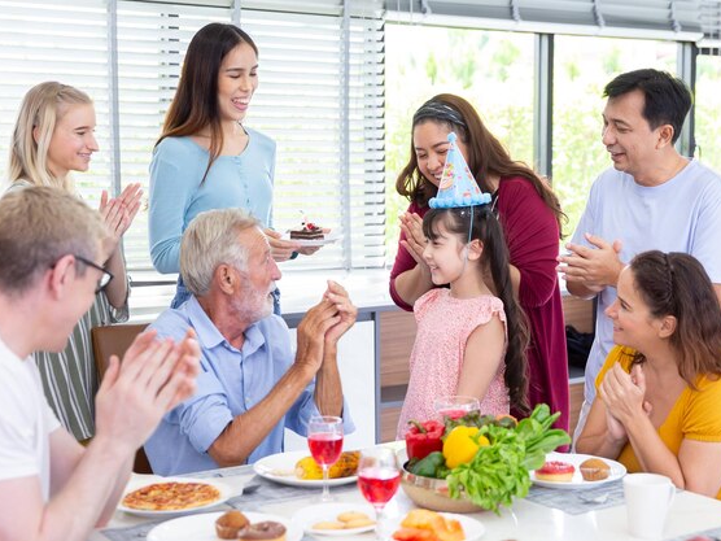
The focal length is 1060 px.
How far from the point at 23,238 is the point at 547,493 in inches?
41.4

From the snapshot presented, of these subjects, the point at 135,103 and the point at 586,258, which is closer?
the point at 586,258

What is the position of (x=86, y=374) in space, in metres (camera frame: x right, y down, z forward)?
(-0.81, 0.31, 3.15)

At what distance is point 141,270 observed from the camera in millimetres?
4048

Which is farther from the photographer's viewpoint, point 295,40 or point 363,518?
point 295,40

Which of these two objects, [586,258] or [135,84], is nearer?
[586,258]

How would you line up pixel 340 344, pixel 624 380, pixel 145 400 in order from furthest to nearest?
pixel 340 344, pixel 624 380, pixel 145 400

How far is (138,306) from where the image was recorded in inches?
153

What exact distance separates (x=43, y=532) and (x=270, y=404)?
2.86ft

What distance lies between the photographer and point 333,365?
256 centimetres

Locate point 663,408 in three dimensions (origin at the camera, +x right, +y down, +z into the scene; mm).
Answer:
(661, 300, 2305)

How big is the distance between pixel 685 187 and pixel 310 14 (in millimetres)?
1954

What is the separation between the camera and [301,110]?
14.1 feet

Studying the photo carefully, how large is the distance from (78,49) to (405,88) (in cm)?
143

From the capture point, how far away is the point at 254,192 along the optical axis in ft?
10.3

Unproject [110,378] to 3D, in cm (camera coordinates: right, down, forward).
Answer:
(-39, 17, 167)

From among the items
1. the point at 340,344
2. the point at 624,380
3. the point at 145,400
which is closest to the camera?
the point at 145,400

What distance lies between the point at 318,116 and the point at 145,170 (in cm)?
76

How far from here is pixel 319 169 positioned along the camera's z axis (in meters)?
4.35

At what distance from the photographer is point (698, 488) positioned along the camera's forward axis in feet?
6.93

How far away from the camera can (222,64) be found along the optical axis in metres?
3.03

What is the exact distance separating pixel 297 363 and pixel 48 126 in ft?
3.90

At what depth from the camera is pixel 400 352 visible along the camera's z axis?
4244 millimetres
